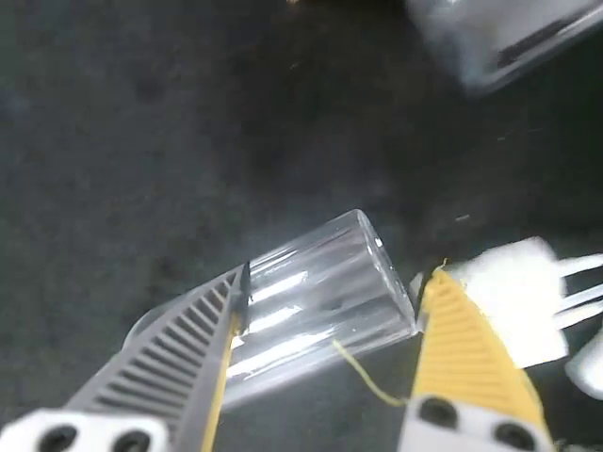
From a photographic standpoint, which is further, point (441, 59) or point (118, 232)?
point (118, 232)

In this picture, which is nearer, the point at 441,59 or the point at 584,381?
the point at 441,59

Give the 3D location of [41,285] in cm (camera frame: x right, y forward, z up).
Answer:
(-9.3, 16.0, -2.4)

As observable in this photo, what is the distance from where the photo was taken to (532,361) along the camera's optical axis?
0.144 m

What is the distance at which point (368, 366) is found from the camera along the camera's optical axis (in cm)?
17.0

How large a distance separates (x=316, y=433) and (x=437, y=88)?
146 mm

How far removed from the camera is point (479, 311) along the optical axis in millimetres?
109

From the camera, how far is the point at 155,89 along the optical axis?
0.132 m

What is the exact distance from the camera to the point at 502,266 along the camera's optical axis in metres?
0.140

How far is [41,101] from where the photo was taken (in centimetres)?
13.5

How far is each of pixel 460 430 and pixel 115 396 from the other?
0.204 feet

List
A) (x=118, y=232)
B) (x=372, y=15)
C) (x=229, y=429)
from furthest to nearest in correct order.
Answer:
(x=229, y=429), (x=118, y=232), (x=372, y=15)

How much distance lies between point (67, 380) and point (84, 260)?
5.9cm

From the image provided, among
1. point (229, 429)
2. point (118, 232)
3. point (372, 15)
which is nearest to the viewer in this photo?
point (372, 15)

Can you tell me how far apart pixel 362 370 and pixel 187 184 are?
0.099 m

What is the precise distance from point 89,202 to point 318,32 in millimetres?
94

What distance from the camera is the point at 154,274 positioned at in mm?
157

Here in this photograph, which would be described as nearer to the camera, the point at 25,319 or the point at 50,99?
the point at 50,99

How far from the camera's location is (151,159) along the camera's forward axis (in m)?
0.141

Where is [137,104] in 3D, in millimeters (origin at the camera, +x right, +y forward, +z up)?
(-48, 134, 36)

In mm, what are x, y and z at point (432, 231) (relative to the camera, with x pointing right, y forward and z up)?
(49, 148, -4)

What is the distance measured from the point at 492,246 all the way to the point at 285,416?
0.108 m

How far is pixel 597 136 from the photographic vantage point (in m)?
0.133
